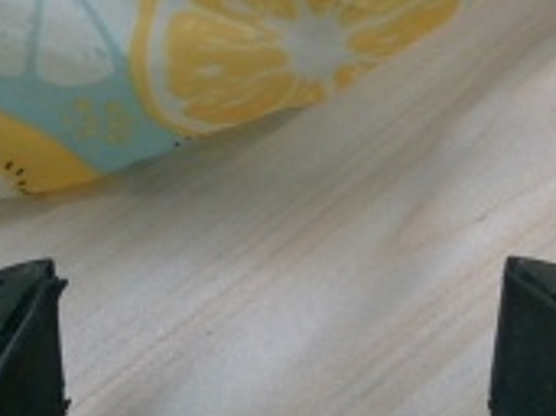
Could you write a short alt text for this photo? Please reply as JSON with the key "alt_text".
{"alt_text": "Close-up of a pale wood-grain surface with a citrus-patterned item at the top and dark gripper fingers at the lower corners"}
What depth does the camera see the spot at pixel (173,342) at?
Roughly 129 mm.
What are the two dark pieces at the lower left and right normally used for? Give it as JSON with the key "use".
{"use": "gripping and holding objects"}
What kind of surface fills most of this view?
A pale wood-grain surface
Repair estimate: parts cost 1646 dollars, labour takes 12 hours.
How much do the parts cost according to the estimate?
The parts cost 1646 dollars.
